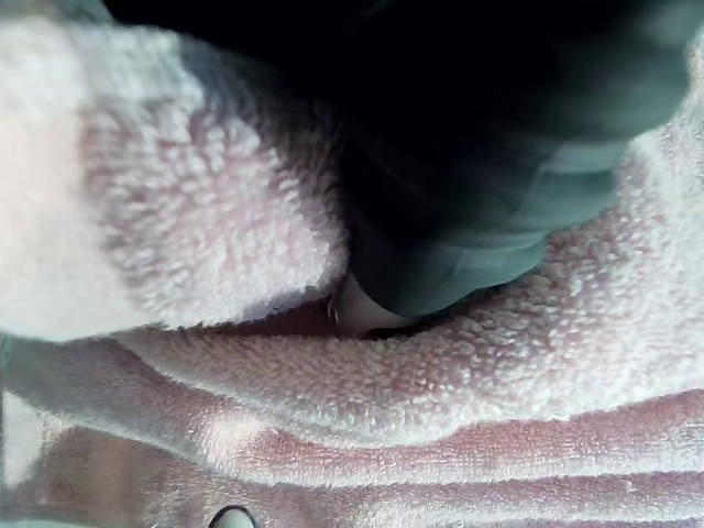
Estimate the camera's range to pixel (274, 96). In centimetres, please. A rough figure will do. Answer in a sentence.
In this image, the depth of pixel (274, 96) is roughly 6 centimeters.
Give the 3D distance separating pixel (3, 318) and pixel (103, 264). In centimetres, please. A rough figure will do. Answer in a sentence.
distance from pixel (3, 318) to pixel (103, 264) is roughly 3 centimeters
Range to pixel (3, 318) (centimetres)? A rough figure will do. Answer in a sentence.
Along the camera's viewing axis, pixel (3, 318) is 7 centimeters out.
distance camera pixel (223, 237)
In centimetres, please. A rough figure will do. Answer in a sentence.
The z-distance from the camera to pixel (223, 237) is 7 centimeters.
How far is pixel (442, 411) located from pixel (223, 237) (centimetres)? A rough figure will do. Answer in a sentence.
Measured in 3D, the distance from pixel (442, 411) to pixel (223, 237) is 6 centimeters.
